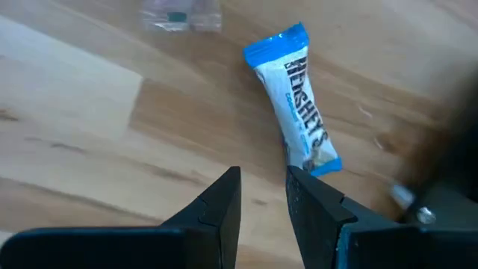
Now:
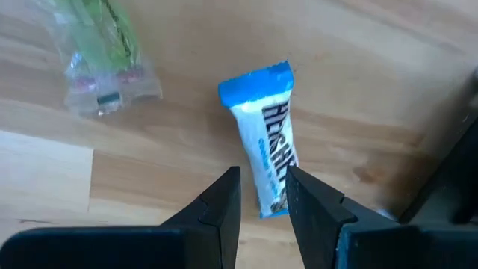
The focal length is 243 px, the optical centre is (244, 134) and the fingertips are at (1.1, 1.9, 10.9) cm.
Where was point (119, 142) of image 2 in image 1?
[169, 71]
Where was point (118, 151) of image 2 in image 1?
[165, 81]
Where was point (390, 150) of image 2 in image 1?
[413, 120]
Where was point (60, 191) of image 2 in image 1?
[99, 117]
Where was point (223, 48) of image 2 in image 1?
out of view
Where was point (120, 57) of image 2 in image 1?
out of view
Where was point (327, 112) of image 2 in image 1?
[360, 70]
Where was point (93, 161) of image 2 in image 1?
[140, 90]
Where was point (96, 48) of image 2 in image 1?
out of view
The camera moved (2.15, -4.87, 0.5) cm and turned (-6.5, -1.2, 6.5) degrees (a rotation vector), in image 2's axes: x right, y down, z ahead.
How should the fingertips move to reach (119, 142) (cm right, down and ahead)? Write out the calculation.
In image 1: (169, 71)
Lens distortion: small
Without the rotation = (169, 71) rotated by (6.5, 1.2, -6.5) degrees = (164, 50)
Parallax in y = 50 - 142 = -92 px
Pixels from centre = 50 - 134 = -84 px
Depth = (focal length * move down - pixels from centre * move ahead) / parallax = (243 * (-4.87) - (-84) * 0.5) / (-92) = (-1183.41 - (-42)) / (-92) = -1141.41 / (-92) = 12.4 cm
Right of the camera = (x - centre x) * depth / focal length = (119 - 244) * 12.4 / 243 = -6.4 cm
Down from the camera = (y - centre y) * depth / focal length = (142 - 134) * 12.4 / 243 = 0.4 cm
Offset = (right, down, depth) - fingertips = (-6.4, 0.4, 12.4) - (1.1, 1.9, 10.9) = (-7.5, -1.5, 1.5) cm
Would closing now pinch that exact spot? no
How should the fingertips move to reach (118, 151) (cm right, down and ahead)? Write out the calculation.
In image 1: (165, 81)
Lens distortion: small
Without the rotation = (165, 81) rotated by (6.5, 1.2, -6.5) degrees = (161, 61)
Parallax in y = 61 - 151 = -90 px
Pixels from centre = 61 - 134 = -73 px
Depth = (focal length * move down - pixels from centre * move ahead) / parallax = (243 * (-4.87) - (-73) * 0.5) / (-90) = (-1183.41 - (-36.5)) / (-90) = -1146.91 / (-90) = 12.7 cm
Right of the camera = (x - centre x) * depth / focal length = (118 - 244) * 12.7 / 243 = -6.6 cm
Down from the camera = (y - centre y) * depth / focal length = (151 - 134) * 12.7 / 243 = 0.9 cm
Offset = (right, down, depth) - fingertips = (-6.6, 0.9, 12.7) - (1.1, 1.9, 10.9) = (-7.7, -1.0, 1.8) cm
Would closing now pinch that exact spot? no
